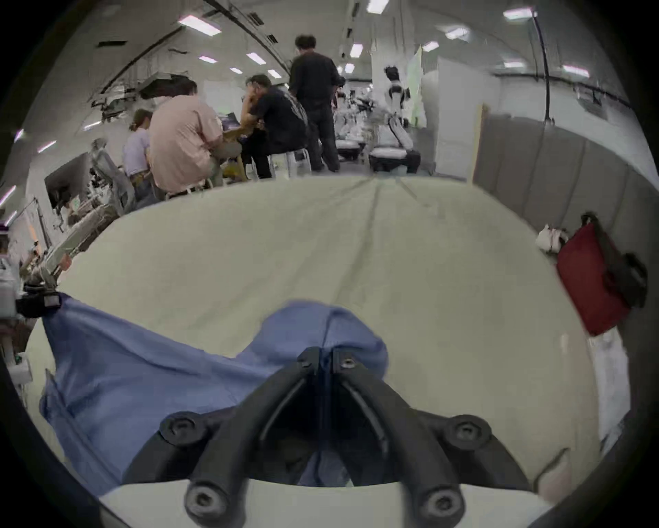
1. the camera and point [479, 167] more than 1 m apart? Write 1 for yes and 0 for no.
0
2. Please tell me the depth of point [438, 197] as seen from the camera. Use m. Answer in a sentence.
The distance from the camera to point [438, 197] is 0.503 m.
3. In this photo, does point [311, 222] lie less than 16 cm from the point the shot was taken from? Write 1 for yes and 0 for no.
0
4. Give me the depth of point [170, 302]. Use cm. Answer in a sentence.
Along the camera's viewing axis, point [170, 302] is 23.2 cm out.
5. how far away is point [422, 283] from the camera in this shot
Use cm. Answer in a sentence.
Point [422, 283] is at a depth of 25.3 cm.
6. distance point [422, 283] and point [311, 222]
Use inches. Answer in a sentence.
As the crow flies, point [422, 283] to point [311, 222] is 9.6 in.
